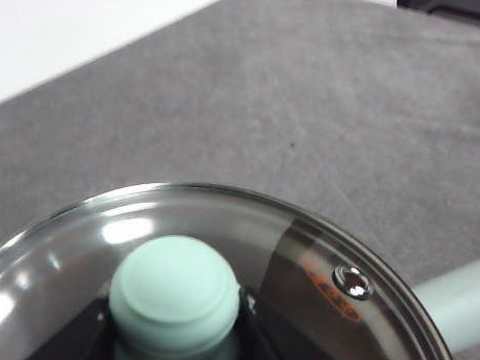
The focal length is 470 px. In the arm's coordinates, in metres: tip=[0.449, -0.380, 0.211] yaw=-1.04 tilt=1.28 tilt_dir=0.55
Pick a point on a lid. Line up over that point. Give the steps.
Lid: pixel (309, 269)
Where the gripper would land: (182, 304)
Gap right in the picture ≈ 0.045 m
Gap up in the picture ≈ 0.043 m
Picture right, in the arm's axes = (cos(yaw), sin(yaw)) = (cos(-1.04), sin(-1.04)) = (0.506, -0.862)
Picture up, in the arm's axes = (-sin(yaw), cos(yaw)) = (0.862, 0.506)
Move = gap right × picture right + gap up × picture up = 0.045 × (0.506, -0.862) + 0.043 × (0.862, 0.506) = (0.060, -0.017) m
Target = tip + move = (0.449, -0.380) + (0.060, -0.017) = (0.509, -0.397) m
Length of the move = √(0.060² + (-0.017)²) = 0.062 m
Lined up already (within 0.02 m)? 0.062 ≥ 0.02, so no
